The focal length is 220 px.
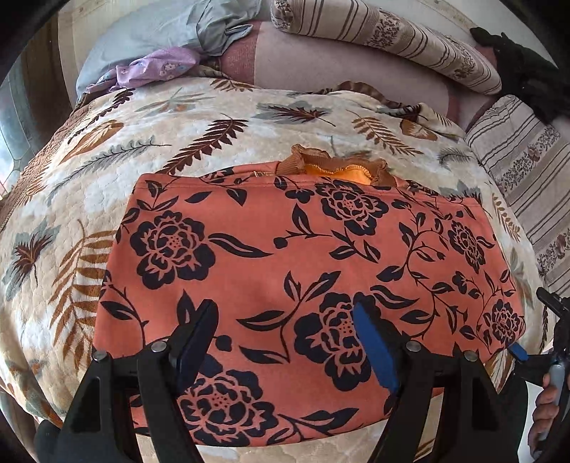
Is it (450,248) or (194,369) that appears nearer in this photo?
(194,369)

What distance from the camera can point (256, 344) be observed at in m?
0.133

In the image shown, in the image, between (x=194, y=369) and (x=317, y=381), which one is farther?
(x=317, y=381)

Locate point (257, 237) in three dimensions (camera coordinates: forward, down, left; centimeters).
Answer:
(17.9, -0.6, 2.2)

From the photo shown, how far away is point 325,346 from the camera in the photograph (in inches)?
5.32

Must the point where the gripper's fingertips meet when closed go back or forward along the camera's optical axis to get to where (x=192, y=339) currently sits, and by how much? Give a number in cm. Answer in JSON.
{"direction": "back", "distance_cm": 5.5}

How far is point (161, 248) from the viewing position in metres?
0.160

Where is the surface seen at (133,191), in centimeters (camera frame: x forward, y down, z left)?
(18.6, -5.6, 15.8)

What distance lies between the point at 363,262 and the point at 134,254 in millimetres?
195

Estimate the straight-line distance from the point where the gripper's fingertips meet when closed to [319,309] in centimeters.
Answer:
3.5

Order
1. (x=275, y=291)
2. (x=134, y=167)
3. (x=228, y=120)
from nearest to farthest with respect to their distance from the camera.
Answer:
(x=275, y=291), (x=134, y=167), (x=228, y=120)

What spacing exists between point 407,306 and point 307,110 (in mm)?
403

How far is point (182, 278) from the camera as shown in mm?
151

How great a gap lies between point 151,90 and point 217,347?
23.29 inches

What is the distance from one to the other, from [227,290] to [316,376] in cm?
8.6

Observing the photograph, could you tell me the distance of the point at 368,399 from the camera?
11.3cm

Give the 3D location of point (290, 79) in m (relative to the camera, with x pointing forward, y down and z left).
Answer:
(0.454, -0.432, -0.018)

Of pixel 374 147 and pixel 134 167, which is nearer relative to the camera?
pixel 134 167

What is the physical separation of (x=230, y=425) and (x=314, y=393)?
0.058m

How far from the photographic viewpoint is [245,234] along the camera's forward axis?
17.9 centimetres

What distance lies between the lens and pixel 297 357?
5.12 inches

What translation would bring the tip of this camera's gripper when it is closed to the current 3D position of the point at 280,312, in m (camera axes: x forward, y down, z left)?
(0.018, 0.013, 0.002)

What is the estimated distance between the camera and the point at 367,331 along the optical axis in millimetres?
89

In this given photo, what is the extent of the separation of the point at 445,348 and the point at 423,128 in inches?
23.54

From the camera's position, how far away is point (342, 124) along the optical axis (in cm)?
36.7

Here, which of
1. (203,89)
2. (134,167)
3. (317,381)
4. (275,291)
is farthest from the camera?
(203,89)

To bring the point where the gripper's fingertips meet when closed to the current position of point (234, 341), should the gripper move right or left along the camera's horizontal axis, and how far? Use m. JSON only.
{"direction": "left", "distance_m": 0.032}
